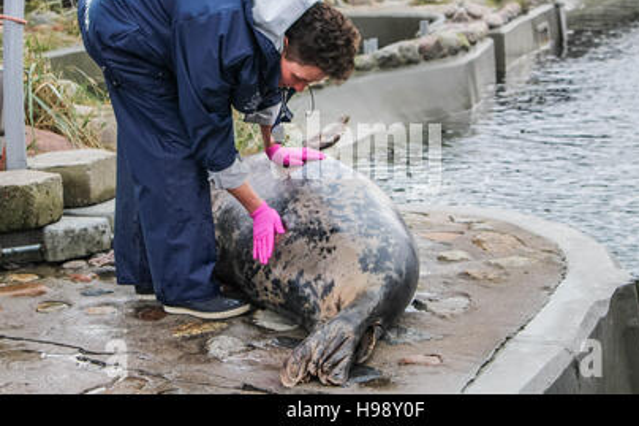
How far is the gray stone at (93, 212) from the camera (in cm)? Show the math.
Opposite edges: (64, 210), (114, 227)
Actual size ≈ 24.7 cm
Size in pixels = √((114 - 64)² + (227 - 210)²) = 53 px
Focal length ≈ 1130 px
Distance from the camera = focal length × actual size / size in pixels = 1130 × 24.7 / 53 = 526.6 cm
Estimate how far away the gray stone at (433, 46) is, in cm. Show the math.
Opposite edges: (418, 48), (444, 48)
Actual size ≈ 24.2 cm
Size in pixels = 444 - 418 = 26 px
Distance from the camera = focal length × actual size / size in pixels = 1130 × 24.2 / 26 = 1051.8 cm
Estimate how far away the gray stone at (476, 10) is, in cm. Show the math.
Opposite edges: (464, 3), (490, 13)
Actual size ≈ 30.7 cm
Size in pixels = √((490 - 464)² + (13 - 3)²) = 28 px
Distance from the camera = focal length × actual size / size in pixels = 1130 × 30.7 / 28 = 1239.0 cm
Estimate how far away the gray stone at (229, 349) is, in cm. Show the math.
Opposite edges: (205, 348), (247, 348)
Actual size ≈ 14.5 cm
Size in pixels = 247 - 205 = 42 px
Distance from the camera = focal length × actual size / size in pixels = 1130 × 14.5 / 42 = 390.1 cm
